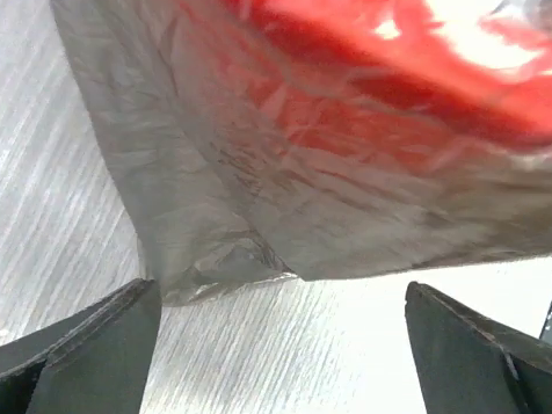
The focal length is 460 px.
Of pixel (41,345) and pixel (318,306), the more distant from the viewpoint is pixel (318,306).
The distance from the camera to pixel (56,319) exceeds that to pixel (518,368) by 16.9 cm.
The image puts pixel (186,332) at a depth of 25.1 cm.
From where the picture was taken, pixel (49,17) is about 26.9 cm away.
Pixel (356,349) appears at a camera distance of 25.9 cm.
